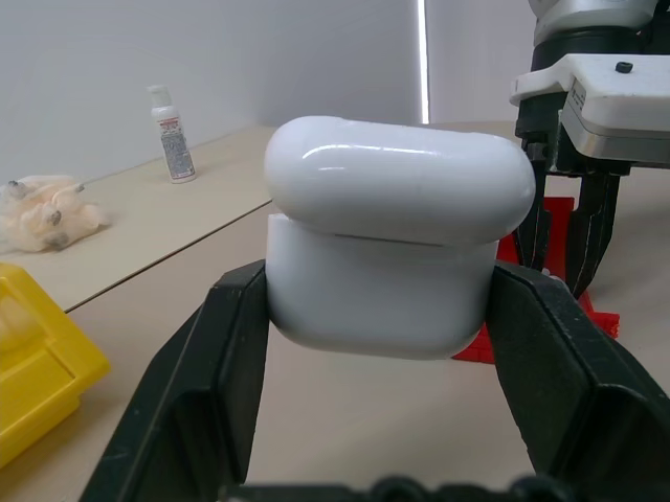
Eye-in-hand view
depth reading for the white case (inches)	3
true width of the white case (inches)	2
